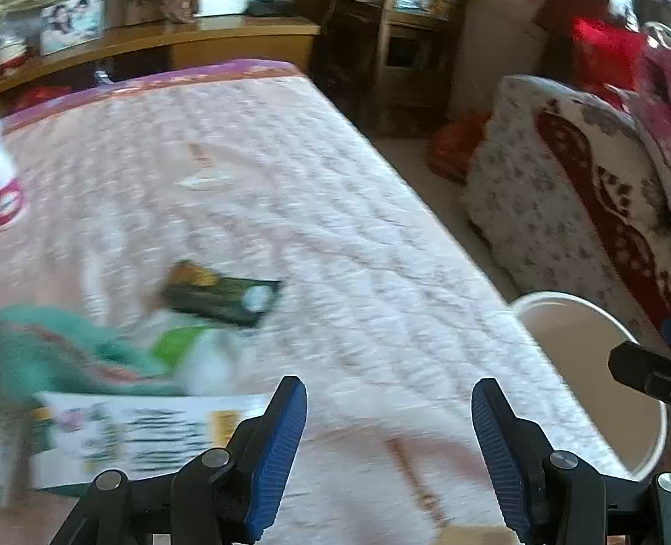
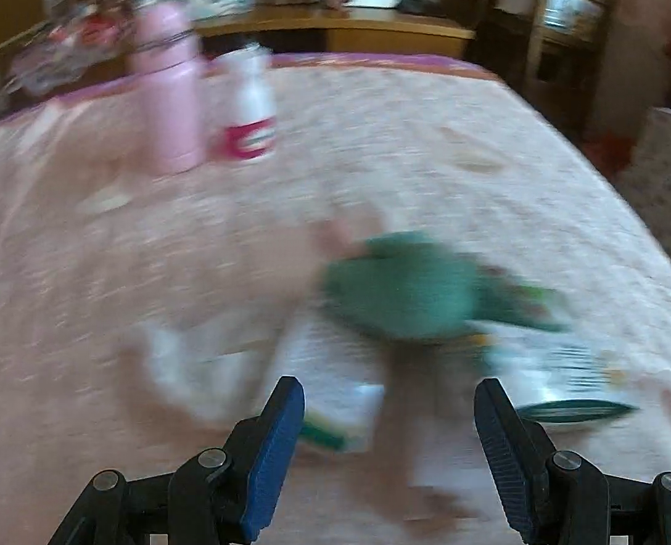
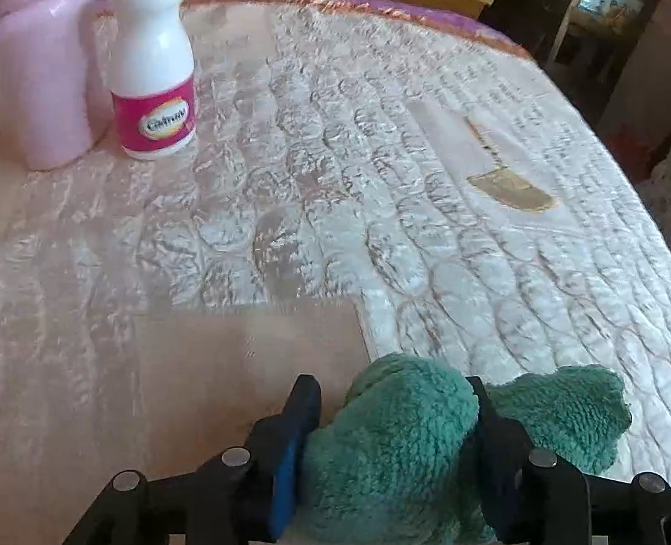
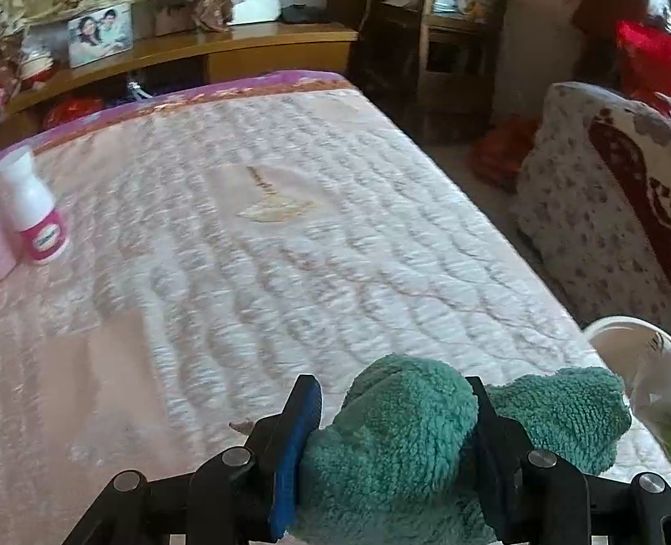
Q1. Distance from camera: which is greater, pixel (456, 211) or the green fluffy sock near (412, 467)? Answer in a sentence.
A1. The farther one is pixel (456, 211).

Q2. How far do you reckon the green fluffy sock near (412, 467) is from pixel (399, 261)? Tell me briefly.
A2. Looks like 23.4 centimeters.

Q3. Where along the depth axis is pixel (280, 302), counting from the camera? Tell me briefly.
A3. Depth: 27.2 centimeters.

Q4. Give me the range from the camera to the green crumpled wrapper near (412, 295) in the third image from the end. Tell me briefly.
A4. Approximately 16.4 centimeters.

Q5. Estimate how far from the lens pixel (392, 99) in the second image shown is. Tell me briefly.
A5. Looks like 48.2 centimeters.

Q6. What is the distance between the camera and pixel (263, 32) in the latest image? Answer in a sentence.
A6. Its depth is about 115.3 centimeters.

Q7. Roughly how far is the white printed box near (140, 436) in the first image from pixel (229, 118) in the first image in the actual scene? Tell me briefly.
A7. Roughly 42.6 centimeters in a straight line.

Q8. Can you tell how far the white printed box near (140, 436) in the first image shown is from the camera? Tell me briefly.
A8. 14.0 centimeters, roughly.

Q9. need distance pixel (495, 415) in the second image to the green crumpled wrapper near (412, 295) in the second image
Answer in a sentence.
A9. It comes to 8.0 centimeters.

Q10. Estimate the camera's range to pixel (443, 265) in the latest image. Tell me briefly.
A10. Depth: 30.6 centimeters.

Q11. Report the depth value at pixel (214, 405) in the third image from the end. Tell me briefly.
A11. Maybe 16.9 centimeters.

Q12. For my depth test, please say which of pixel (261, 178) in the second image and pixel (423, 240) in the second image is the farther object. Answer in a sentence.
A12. Pixel (261, 178) in the second image is further away.

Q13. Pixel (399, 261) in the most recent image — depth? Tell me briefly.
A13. Roughly 30.6 centimeters from the viewpoint.

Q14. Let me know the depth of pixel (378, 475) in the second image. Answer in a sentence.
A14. I'd say 17.3 centimeters.

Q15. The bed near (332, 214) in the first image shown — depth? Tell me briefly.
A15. 34.1 centimeters from the camera.

